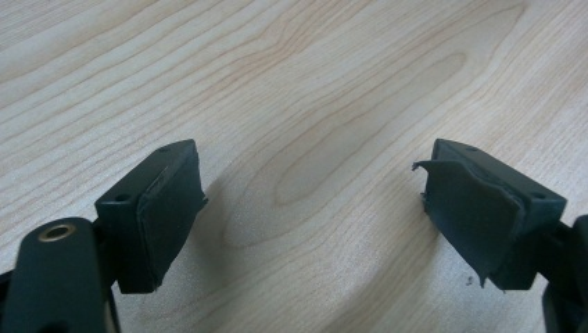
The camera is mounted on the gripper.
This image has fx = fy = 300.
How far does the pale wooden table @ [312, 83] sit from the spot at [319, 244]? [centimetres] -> 6.4
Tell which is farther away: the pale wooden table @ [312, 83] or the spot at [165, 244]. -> pale wooden table @ [312, 83]
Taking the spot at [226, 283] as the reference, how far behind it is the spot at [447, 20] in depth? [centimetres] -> 4.5
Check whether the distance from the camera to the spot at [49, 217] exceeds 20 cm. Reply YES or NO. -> NO
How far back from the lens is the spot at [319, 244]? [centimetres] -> 9.8
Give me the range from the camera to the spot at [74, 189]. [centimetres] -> 10.5
